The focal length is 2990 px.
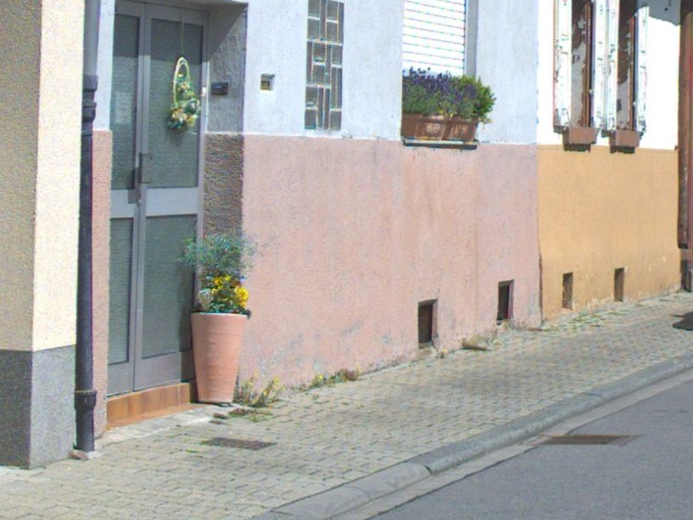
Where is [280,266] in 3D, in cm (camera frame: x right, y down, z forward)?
(-35, 3, 1581)

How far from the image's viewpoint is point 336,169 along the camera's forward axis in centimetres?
1680

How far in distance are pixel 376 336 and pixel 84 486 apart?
5374 mm

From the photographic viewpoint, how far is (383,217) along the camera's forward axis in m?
17.7

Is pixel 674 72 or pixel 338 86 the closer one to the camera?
pixel 338 86

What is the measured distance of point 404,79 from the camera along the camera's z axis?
1816 cm

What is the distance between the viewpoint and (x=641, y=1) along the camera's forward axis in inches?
988

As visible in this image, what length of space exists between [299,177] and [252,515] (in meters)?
4.50

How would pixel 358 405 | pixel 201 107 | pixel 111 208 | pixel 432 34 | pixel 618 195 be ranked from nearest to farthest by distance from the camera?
pixel 111 208 → pixel 201 107 → pixel 358 405 → pixel 432 34 → pixel 618 195

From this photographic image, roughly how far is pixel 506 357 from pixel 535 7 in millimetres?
3000

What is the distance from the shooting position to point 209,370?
15.6 meters

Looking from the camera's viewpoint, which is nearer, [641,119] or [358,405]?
[358,405]

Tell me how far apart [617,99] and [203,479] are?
1210 cm

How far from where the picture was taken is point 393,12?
1786 centimetres

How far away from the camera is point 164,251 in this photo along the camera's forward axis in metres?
14.9

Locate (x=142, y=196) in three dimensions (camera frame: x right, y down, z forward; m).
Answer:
(-0.99, -0.31, 14.54)

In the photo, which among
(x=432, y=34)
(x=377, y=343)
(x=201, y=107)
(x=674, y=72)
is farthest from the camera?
(x=674, y=72)

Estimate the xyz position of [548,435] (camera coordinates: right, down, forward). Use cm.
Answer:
(106, 92, 1580)

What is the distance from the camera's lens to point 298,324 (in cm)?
1617

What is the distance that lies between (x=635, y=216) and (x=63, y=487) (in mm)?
13408

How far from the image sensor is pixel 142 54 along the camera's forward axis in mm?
14382

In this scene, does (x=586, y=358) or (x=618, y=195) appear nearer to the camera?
(x=586, y=358)

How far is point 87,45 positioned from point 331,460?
228cm
